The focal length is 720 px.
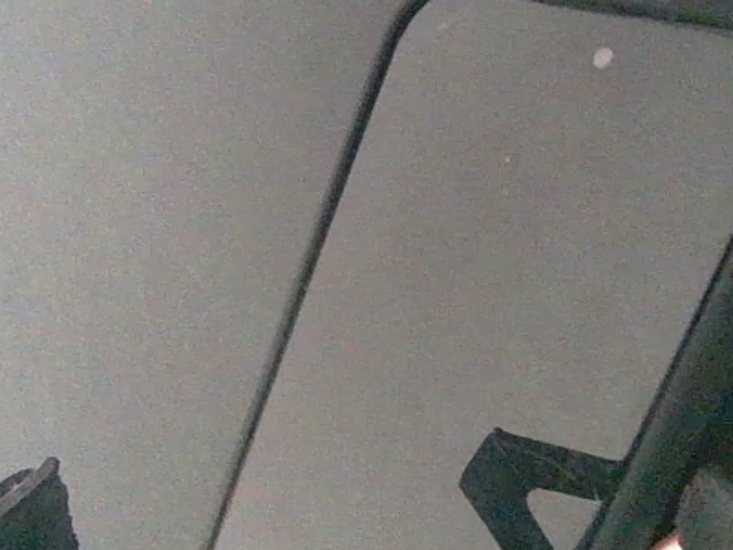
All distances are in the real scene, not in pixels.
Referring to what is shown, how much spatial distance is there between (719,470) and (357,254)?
0.078 m

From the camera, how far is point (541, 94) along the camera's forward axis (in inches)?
4.95

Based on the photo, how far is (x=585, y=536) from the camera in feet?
0.392

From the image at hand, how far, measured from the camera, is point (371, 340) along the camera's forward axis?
144 millimetres

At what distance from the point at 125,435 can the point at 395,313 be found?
0.087 meters

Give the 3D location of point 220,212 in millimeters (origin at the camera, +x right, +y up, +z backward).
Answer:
(-34, 15, -168)

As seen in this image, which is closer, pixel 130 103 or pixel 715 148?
pixel 715 148

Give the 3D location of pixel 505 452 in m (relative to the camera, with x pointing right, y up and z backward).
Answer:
(0.025, -0.031, -0.128)

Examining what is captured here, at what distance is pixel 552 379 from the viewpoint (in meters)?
0.123

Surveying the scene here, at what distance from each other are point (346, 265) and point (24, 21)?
0.144 metres

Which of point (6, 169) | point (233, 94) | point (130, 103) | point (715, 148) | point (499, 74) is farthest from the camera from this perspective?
point (6, 169)

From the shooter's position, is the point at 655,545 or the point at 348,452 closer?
the point at 655,545

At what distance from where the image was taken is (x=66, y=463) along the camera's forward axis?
198 mm

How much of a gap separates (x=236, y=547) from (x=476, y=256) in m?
0.087

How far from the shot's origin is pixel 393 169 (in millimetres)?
142

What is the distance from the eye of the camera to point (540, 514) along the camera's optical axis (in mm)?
124

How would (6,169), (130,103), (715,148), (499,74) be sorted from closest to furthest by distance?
(715,148)
(499,74)
(130,103)
(6,169)

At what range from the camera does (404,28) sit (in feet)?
0.467

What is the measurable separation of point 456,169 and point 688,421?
2.31 inches

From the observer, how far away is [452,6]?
13.5 centimetres

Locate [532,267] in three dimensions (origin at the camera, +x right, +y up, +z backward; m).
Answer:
(0.029, 0.001, -0.126)

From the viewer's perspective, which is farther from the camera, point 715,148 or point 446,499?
point 446,499
